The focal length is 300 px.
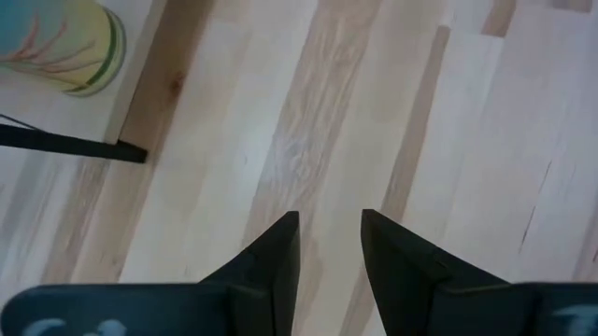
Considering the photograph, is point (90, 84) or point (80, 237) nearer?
point (90, 84)

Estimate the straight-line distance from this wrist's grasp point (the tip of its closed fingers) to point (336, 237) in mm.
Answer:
108

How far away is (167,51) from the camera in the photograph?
254mm

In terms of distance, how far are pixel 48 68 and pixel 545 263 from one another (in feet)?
1.051

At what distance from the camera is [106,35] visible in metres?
0.192

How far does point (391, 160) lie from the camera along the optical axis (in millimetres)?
211

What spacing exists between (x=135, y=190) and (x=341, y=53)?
7.76 inches

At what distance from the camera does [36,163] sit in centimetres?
27.0

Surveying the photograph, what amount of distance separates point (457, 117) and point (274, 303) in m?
0.192

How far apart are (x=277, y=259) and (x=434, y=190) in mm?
164

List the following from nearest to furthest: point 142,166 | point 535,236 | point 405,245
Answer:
point 405,245 < point 535,236 < point 142,166

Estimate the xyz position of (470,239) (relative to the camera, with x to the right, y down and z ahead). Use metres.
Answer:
(0.110, 0.045, 0.196)

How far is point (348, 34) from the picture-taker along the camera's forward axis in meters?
0.225

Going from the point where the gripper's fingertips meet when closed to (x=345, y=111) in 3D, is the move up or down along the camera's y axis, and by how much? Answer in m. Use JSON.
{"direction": "up", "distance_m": 0.062}

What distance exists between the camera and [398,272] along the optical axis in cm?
7.4

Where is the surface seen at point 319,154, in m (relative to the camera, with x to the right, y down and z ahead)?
(0.013, -0.012, 0.221)

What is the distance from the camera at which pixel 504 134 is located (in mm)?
198

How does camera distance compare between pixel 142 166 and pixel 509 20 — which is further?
pixel 142 166

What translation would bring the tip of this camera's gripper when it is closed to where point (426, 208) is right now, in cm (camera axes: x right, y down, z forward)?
(7.4, 0.6, 9.3)

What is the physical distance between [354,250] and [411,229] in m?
0.041

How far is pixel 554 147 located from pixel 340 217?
14.4 cm

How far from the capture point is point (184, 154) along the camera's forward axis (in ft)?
0.795

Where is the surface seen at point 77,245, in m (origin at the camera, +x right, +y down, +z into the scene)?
(-0.191, 0.063, 0.254)

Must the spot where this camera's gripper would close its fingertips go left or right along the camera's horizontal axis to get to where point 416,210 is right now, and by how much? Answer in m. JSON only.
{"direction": "right", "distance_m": 0.067}

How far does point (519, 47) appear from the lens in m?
0.201

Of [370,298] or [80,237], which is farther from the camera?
[80,237]

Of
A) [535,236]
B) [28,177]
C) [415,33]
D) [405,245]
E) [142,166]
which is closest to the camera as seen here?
[405,245]
